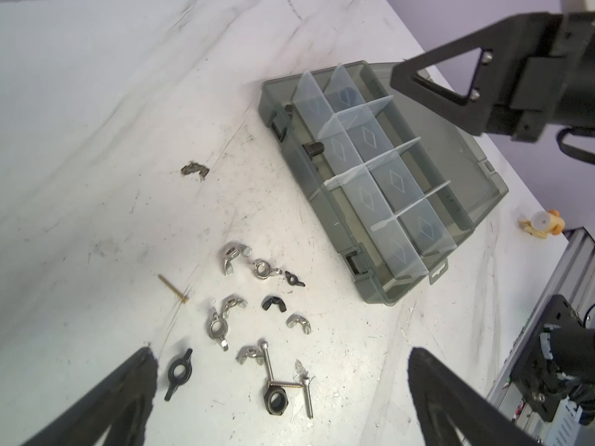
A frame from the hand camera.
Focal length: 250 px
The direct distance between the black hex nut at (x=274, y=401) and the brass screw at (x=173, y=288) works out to 147 millimeters.
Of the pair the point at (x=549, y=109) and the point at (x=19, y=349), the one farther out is the point at (x=19, y=349).
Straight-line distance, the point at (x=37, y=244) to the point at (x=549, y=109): 407 millimeters.
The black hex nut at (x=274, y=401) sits 257 millimeters from the camera.
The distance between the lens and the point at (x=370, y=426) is 285 millimeters.
